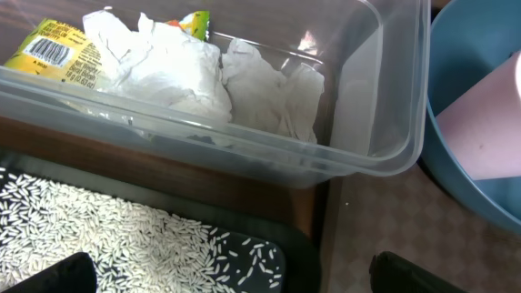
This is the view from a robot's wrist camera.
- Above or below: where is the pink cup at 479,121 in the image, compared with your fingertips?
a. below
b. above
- b
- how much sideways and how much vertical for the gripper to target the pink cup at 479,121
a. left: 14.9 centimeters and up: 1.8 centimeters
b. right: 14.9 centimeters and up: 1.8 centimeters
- b
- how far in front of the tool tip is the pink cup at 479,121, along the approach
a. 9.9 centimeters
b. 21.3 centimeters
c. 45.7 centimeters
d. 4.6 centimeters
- a
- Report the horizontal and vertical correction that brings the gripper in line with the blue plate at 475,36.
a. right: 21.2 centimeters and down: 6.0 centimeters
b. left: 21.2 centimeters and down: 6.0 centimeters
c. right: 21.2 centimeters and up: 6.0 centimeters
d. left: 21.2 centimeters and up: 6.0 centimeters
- c
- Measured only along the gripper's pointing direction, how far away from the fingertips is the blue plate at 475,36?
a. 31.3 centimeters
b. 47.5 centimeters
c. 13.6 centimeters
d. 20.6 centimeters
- d
